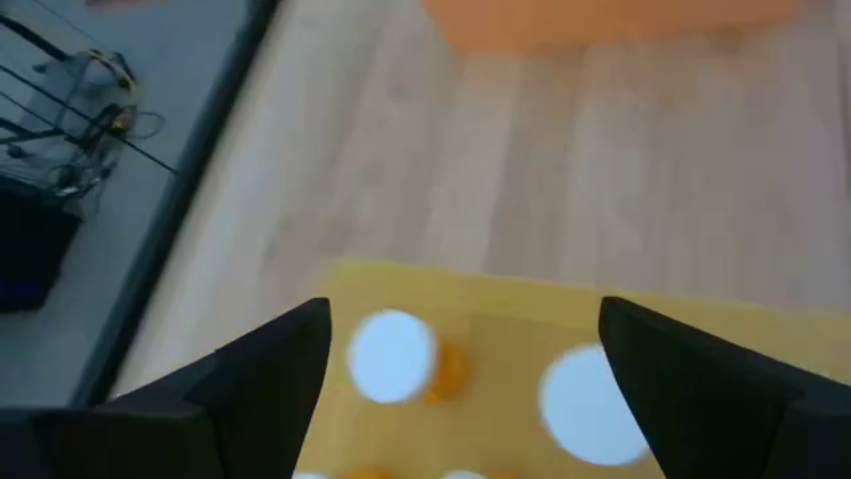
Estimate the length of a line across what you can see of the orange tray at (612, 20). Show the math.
Real size ≈ 20.6 cm
Opposite edges: (439, 27), (746, 27)
Size in the image = 746 − 439 = 307 px
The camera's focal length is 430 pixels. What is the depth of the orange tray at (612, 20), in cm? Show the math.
Distance from the camera = focal length × real size ÷ size in the image = 430 × 20.6 ÷ 307 = 28.9 cm
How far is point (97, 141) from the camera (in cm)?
222.1
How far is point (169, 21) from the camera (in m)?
2.402
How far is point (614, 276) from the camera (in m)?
0.248
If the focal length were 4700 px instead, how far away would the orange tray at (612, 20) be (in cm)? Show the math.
Distance from the camera = focal length × real size ÷ size in the image = 4700 × 20.6 ÷ 307 = 315.4 cm
